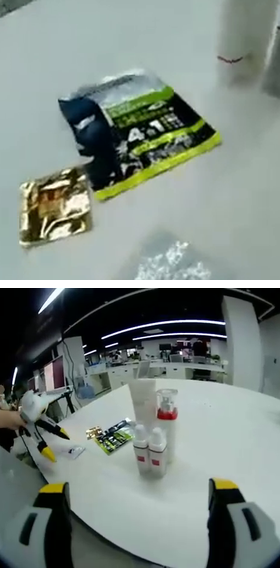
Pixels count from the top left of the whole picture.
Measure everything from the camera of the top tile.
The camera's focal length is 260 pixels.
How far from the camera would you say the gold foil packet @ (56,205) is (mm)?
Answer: 194 mm.
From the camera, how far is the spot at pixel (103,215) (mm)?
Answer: 183 mm.
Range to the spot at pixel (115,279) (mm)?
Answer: 148 mm.
